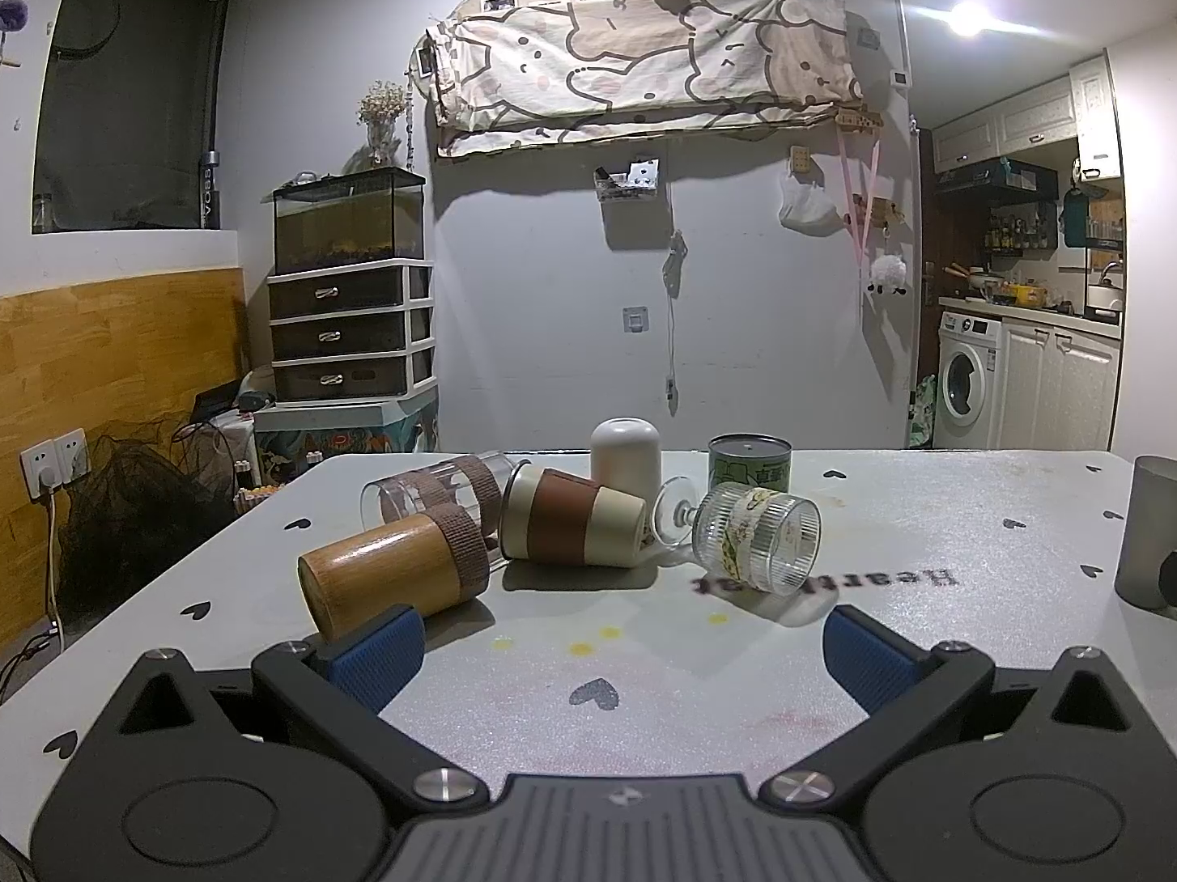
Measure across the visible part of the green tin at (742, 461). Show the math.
Physical size ≈ 7.0 cm
Endpoints: (709, 460), (791, 463)
Apparent size = √((791 - 709)² + (463 - 460)²) = 82 px
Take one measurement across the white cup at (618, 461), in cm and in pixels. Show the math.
Physical size ≈ 5.9 cm
Endpoints: (590, 462), (660, 460)
Apparent size = √((660 - 590)² + (462 - 460)²) = 70 px
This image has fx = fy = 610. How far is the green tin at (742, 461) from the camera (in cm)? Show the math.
Distance from the camera = focal length × physical size / apparent size = 610 × 7.0 / 82 = 52.1 cm
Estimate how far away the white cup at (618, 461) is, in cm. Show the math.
Distance from the camera = focal length × physical size / apparent size = 610 × 5.9 / 70 = 51.4 cm
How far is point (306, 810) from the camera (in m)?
0.051
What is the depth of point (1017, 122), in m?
2.027
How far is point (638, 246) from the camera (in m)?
1.267
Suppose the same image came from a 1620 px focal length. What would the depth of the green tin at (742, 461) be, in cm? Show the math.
Distance from the camera = focal length × physical size / apparent size = 1620 × 7.0 / 82 = 138.3 cm
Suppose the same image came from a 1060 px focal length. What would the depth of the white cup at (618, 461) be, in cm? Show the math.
Distance from the camera = focal length × physical size / apparent size = 1060 × 5.9 / 70 = 89.3 cm
